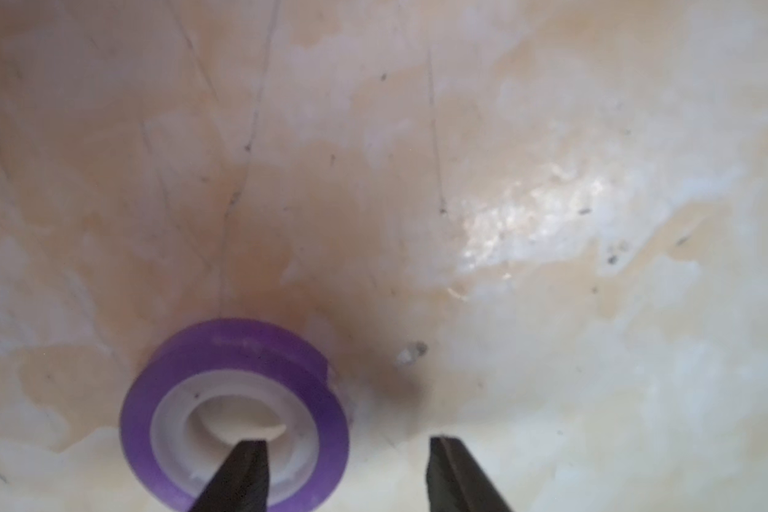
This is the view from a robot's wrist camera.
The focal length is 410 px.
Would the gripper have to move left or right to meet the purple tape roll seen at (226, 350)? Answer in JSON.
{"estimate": "left"}

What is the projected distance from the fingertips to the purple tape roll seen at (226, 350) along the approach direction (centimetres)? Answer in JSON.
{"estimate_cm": 0.9}

